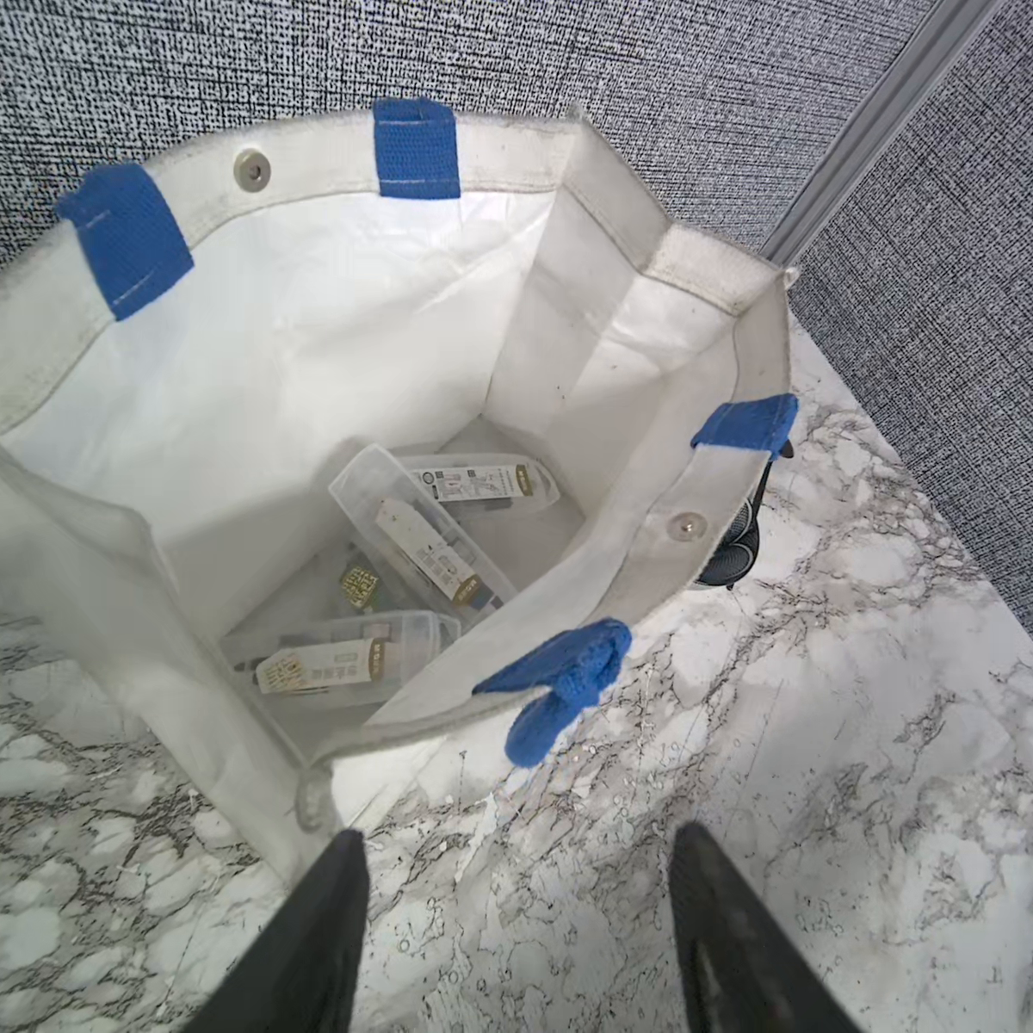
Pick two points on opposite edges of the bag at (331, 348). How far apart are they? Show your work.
Actual span ~ 22.2 cm
Opposite edges: (170, 151), (607, 686)
Span in the image = sqrt((607 - 170)**2 + (686 - 151)**2) = 691 px
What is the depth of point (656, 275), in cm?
28.5
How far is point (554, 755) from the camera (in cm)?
37.2
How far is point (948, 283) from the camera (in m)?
0.641
